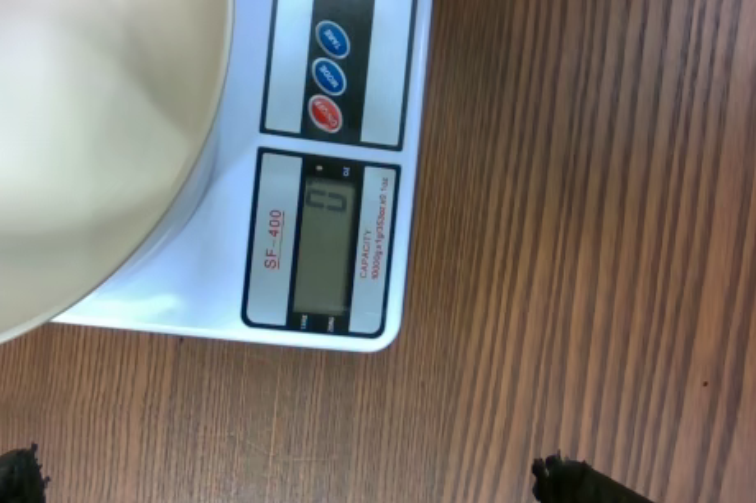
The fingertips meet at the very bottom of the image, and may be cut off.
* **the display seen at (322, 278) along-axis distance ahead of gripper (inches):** 4.5
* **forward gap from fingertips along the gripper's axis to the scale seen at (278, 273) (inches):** 4.5
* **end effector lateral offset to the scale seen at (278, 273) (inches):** 0.4 left
